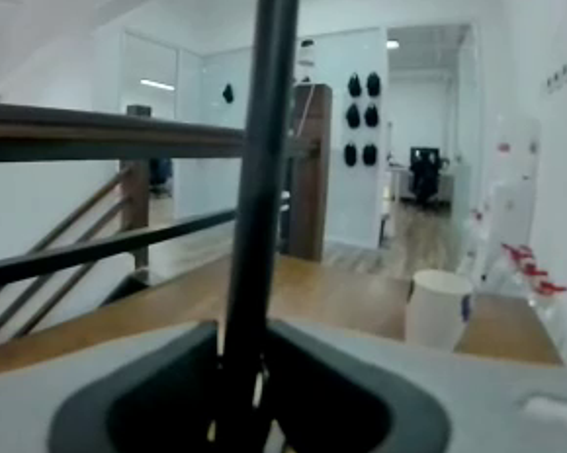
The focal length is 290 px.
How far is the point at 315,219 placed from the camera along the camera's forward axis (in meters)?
1.440

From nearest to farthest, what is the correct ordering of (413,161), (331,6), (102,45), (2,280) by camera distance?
1. (2,280)
2. (102,45)
3. (331,6)
4. (413,161)

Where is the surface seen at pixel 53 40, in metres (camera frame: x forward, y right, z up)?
(2.276, -2.551, 2.062)

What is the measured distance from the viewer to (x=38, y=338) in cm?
30.2

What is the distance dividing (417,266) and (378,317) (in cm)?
274.6

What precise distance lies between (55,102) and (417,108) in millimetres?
6735

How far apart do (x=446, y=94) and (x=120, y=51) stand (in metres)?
6.259

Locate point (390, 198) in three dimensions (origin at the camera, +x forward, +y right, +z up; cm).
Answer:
(656.0, 238.4, 59.0)

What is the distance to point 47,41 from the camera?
2.301 metres

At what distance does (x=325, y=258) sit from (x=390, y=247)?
956mm

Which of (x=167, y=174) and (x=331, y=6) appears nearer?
(x=331, y=6)

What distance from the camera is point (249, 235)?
3.92 inches

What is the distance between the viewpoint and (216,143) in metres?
0.642

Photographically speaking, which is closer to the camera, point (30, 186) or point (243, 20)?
point (30, 186)

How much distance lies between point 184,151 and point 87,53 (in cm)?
305.6

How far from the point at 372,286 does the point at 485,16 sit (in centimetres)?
336.0

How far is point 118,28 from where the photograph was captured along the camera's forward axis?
2496mm

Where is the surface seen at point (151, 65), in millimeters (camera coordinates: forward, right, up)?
(3392, -1777, 2207)

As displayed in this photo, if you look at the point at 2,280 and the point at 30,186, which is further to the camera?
the point at 30,186

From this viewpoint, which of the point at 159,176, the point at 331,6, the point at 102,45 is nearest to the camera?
the point at 102,45

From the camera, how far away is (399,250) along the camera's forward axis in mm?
3430

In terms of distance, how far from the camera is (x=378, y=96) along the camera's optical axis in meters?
3.053

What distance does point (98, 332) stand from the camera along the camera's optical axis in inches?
13.83
